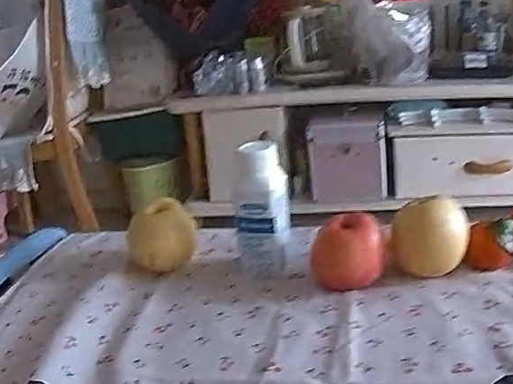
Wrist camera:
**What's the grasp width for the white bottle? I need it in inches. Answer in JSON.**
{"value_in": 2.1}

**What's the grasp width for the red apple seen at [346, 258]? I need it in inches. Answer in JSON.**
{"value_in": 2.7}

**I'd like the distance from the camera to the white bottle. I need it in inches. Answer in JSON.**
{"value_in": 21.0}

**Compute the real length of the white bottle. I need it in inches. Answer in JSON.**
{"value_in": 5.5}

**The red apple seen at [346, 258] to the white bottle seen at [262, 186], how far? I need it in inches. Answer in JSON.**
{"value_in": 4.2}

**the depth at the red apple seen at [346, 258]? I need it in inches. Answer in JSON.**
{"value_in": 20.0}

